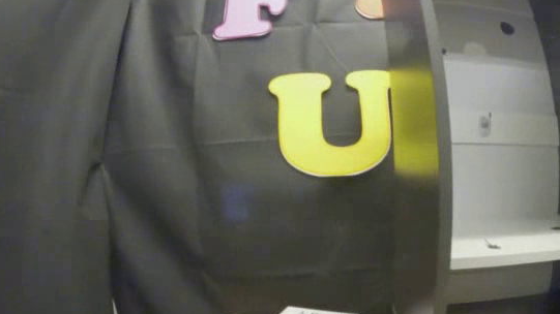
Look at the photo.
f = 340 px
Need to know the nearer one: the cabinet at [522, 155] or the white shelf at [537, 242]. white shelf
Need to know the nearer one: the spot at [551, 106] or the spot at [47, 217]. spot at [551, 106]
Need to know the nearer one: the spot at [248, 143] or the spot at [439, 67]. spot at [439, 67]
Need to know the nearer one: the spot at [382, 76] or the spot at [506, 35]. spot at [506, 35]
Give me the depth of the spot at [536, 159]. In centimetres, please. 57.7
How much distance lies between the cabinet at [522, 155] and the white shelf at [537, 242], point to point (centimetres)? 31.7
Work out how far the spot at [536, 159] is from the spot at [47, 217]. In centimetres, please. 120.1
